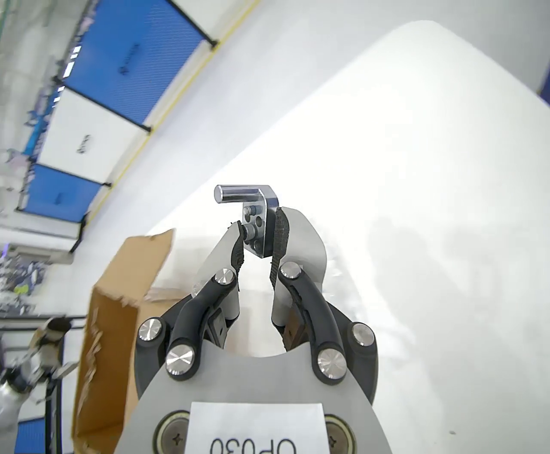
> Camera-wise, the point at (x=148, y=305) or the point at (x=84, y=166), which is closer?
the point at (x=148, y=305)
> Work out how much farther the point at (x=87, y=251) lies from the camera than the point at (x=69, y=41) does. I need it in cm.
131 centimeters
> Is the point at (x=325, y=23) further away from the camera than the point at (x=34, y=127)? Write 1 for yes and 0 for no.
0
